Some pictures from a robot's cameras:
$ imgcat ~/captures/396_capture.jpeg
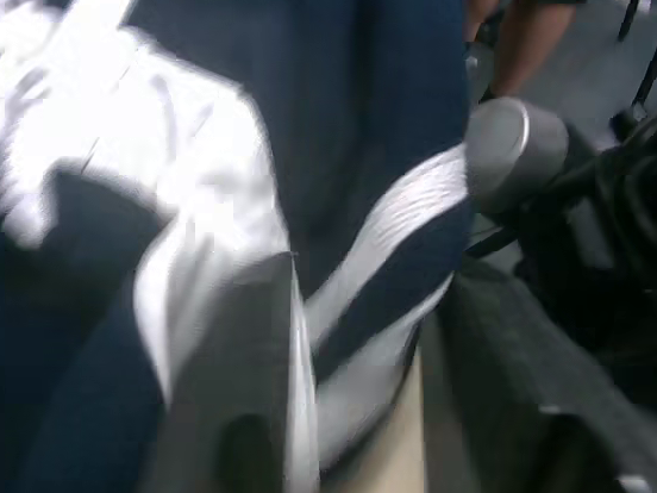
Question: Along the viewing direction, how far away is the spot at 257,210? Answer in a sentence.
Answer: The range from the camera to the spot at 257,210 is 106 mm.

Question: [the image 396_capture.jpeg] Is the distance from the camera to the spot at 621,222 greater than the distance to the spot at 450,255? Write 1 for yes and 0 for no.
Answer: 1

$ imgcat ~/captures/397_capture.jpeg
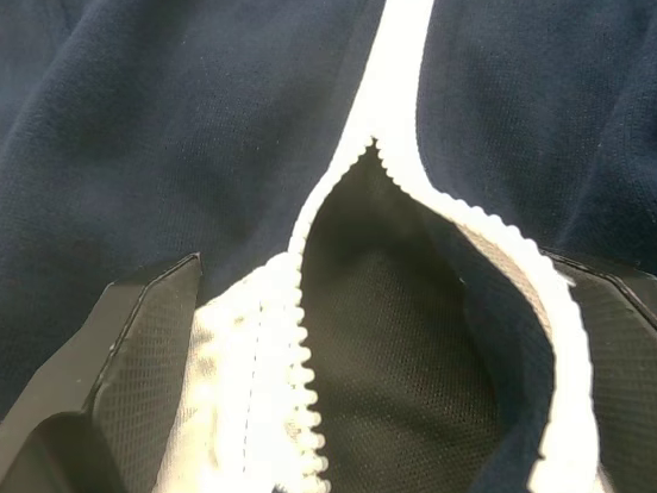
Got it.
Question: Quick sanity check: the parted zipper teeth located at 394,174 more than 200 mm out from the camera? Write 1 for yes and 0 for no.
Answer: 0

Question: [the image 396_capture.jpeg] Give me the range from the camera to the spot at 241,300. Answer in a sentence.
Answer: Measured from the camera, the spot at 241,300 is 74 mm away.

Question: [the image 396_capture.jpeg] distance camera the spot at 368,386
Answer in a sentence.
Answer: From the lens, the spot at 368,386 is about 88 mm away.

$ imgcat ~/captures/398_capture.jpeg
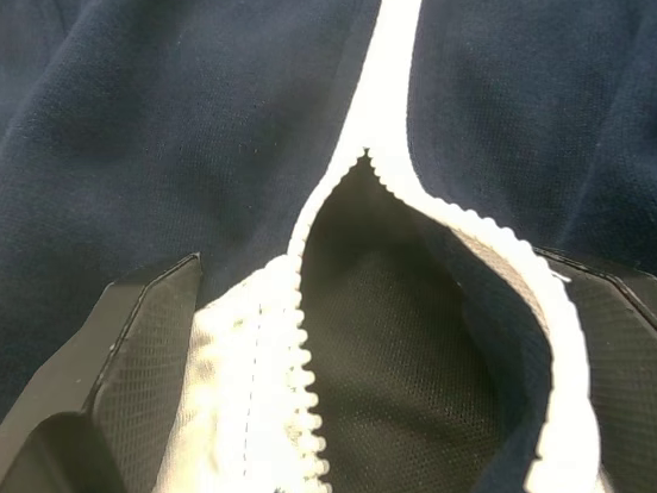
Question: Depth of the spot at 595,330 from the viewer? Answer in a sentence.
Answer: The spot at 595,330 has a depth from the camera of 69 mm.

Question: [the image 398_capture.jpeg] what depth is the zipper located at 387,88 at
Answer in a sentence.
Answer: From the lens, the zipper located at 387,88 is about 100 mm away.

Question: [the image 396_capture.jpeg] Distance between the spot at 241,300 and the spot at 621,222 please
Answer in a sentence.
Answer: In the real scene, the spot at 241,300 and the spot at 621,222 are separated by 266 mm, point to point.

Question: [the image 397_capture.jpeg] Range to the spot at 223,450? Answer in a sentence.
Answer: The distance between the lens and the spot at 223,450 is 76 mm.

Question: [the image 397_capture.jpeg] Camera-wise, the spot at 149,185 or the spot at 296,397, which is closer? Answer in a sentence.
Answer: Of the spot at 296,397 and the spot at 149,185, the one nearer the lens is the spot at 296,397.

